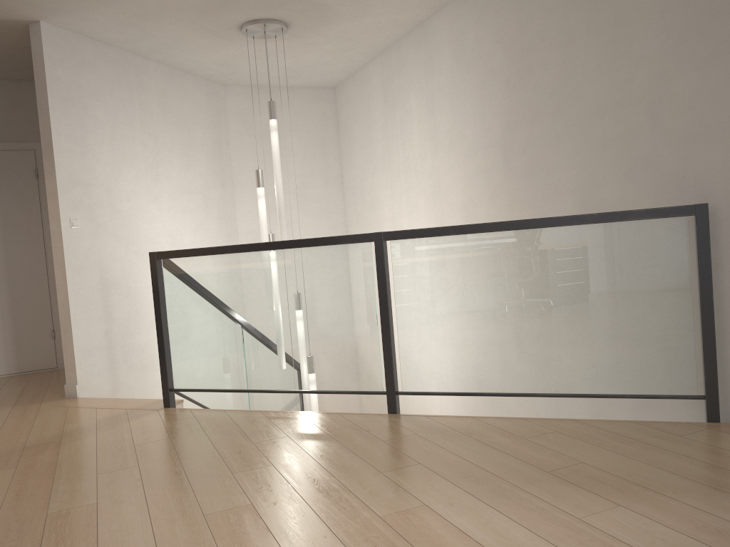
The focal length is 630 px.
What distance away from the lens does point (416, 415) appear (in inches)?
134

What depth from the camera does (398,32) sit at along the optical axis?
5.33 meters

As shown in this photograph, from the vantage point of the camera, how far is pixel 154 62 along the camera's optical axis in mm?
5557

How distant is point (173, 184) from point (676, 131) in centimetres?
418

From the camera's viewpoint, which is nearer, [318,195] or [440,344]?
[440,344]

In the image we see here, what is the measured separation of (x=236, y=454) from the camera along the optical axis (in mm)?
2999

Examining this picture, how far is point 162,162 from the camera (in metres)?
5.59

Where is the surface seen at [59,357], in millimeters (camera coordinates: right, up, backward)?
(-2882, -790, -5965)

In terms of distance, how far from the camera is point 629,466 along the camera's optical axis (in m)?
2.46

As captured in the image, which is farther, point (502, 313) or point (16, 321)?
point (16, 321)

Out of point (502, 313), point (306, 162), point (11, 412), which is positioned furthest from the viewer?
point (306, 162)

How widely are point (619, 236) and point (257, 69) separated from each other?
4203mm

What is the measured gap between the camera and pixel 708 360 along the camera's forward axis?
288 centimetres

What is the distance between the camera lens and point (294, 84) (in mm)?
6734

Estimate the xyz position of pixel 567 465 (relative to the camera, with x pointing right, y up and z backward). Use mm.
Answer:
(804, -765, -2516)

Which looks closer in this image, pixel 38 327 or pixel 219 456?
pixel 219 456

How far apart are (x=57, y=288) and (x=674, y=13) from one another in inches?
167

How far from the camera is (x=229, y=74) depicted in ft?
20.2

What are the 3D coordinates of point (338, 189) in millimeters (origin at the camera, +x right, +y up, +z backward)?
(-298, 935, -7057)

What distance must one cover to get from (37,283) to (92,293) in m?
1.52

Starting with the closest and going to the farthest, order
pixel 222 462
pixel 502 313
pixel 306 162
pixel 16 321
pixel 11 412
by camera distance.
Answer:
1. pixel 222 462
2. pixel 502 313
3. pixel 11 412
4. pixel 16 321
5. pixel 306 162

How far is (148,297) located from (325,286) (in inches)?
92.6

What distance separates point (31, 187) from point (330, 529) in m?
5.07
